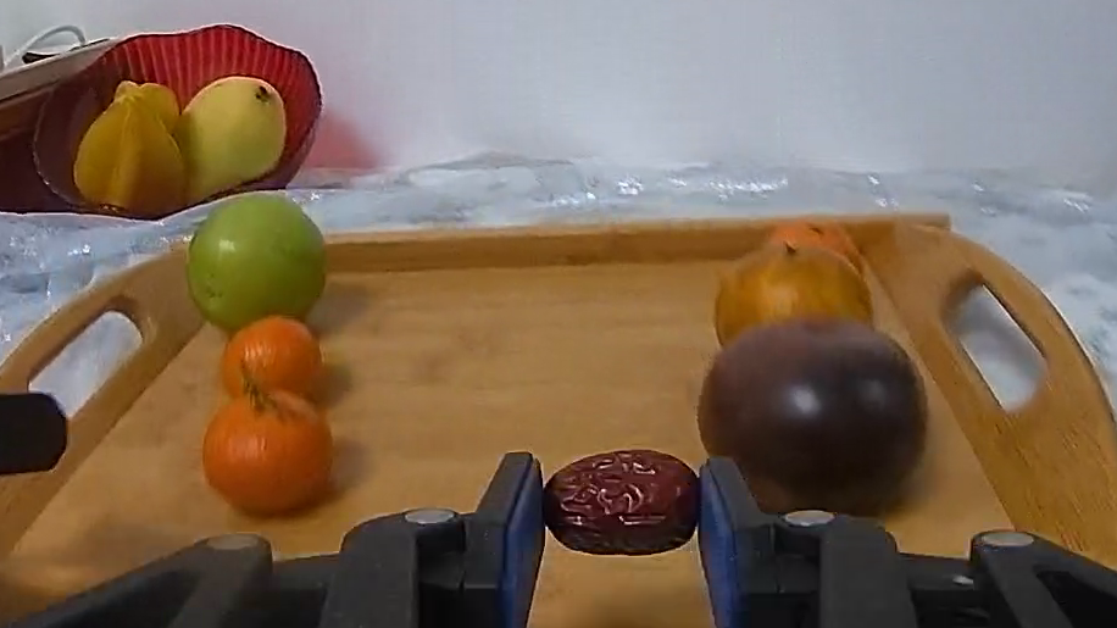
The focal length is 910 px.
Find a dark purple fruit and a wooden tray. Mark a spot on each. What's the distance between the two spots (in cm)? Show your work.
Dark purple fruit: pixel (817, 411), depth ≈ 22.5 cm
Wooden tray: pixel (560, 344), depth ≈ 34.6 cm
Gap across the image ≈ 7.4 cm
Depth gap = 34.6 - 22.5 = 12.1 cm
Straight-line distance = √(gap across the image² + depth gap²) = √(7.4² + 12.1²) = 14.2 cm
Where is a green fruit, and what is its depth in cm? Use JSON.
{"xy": [255, 262], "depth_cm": 33.4}
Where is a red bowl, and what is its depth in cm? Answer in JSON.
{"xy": [188, 59], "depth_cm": 66.3}
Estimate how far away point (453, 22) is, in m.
0.705
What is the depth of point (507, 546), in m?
0.106
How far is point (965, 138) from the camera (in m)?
0.698
